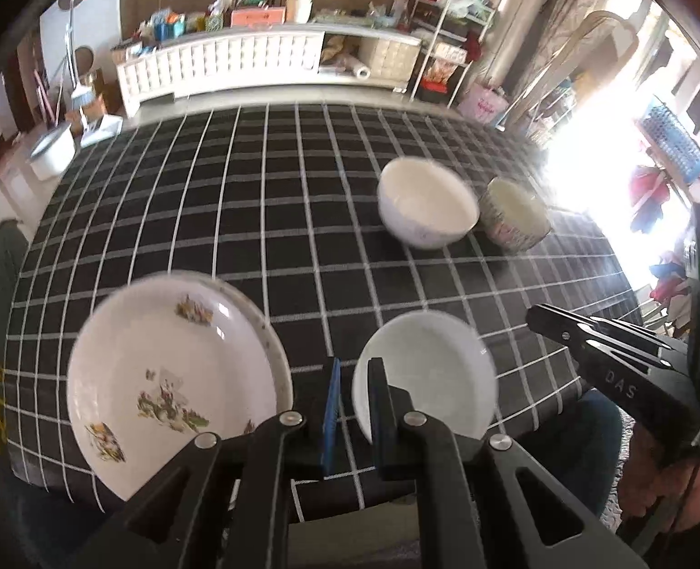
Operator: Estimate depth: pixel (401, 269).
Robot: The z-distance from the camera to pixel (401, 269) is 290 millimetres.
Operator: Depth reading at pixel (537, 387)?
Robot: The camera is separated from pixel (537, 387) by 252 millimetres.
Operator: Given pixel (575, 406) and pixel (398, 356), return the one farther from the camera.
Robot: Of pixel (575, 406) and pixel (398, 356), the camera is farther from pixel (575, 406).
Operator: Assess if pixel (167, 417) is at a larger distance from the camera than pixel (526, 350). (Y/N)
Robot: N
